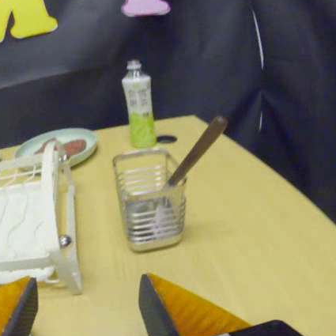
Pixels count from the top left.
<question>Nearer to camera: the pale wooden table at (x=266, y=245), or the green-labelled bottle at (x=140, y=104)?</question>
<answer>The pale wooden table is closest.</answer>
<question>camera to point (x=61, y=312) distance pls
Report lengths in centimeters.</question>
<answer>Roughly 20.0 centimeters.</answer>
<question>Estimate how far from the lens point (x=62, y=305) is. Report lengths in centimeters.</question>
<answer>About 21.0 centimeters.</answer>
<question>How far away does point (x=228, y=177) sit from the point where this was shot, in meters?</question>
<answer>Depth: 0.463 meters.</answer>
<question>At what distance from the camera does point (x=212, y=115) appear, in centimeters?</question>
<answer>Its depth is about 95.8 centimeters.</answer>
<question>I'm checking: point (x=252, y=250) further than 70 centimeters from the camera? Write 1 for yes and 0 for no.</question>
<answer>0</answer>
